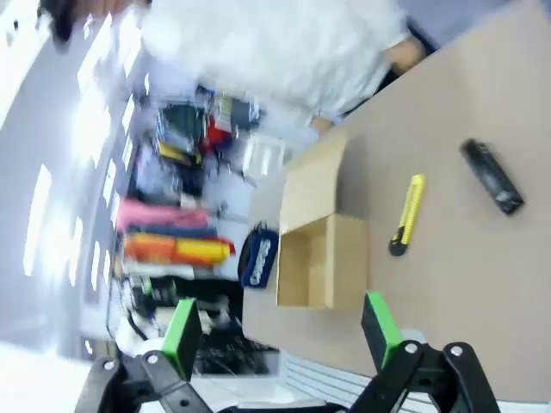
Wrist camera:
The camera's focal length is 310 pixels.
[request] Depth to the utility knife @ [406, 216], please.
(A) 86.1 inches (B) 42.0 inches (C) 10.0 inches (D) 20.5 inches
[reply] (D) 20.5 inches
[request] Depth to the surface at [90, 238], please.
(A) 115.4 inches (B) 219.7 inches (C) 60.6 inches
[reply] (B) 219.7 inches
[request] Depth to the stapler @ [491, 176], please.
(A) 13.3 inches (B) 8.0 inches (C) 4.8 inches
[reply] (A) 13.3 inches
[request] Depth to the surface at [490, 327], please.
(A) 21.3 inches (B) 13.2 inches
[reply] (B) 13.2 inches
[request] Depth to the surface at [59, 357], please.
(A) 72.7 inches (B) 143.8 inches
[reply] (B) 143.8 inches
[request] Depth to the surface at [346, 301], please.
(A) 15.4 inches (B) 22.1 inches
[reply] (B) 22.1 inches
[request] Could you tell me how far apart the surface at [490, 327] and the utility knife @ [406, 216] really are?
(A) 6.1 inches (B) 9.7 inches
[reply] (B) 9.7 inches
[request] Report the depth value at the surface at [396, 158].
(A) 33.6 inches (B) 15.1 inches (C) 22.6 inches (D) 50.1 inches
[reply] (C) 22.6 inches
